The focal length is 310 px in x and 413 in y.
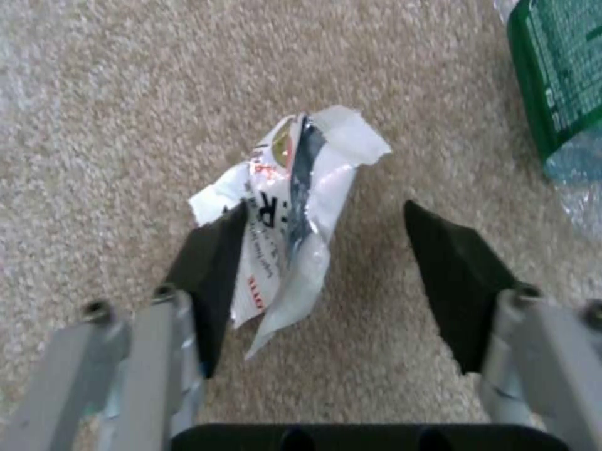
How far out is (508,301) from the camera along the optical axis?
2.91 inches

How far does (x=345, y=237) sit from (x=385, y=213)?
0.02 metres

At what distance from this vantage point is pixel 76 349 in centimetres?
6.4

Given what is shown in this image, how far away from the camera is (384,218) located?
132 millimetres

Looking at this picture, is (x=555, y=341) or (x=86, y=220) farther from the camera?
(x=86, y=220)

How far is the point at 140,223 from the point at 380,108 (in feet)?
0.36

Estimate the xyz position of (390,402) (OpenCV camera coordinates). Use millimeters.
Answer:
(35, 52, 120)

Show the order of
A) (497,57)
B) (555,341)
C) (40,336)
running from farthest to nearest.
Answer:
(497,57)
(40,336)
(555,341)

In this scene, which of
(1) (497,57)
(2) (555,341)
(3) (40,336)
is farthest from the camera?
(1) (497,57)

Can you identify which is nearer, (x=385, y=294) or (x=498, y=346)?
(x=498, y=346)

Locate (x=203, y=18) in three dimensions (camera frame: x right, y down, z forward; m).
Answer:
(-0.048, -0.075, 0.146)

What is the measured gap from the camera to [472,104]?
137 mm

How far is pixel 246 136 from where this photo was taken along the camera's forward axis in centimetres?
13.4

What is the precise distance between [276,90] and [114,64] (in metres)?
0.08

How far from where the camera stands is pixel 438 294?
9.9cm

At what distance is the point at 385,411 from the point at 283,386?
0.134ft

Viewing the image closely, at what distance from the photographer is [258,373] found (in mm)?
121

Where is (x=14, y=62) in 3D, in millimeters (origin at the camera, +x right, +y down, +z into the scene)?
(-134, -57, 141)

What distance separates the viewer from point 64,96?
13.7 centimetres

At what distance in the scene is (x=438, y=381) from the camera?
0.12m

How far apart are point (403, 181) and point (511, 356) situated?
0.230 ft

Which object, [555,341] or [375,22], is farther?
[375,22]

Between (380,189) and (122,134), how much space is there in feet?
0.38
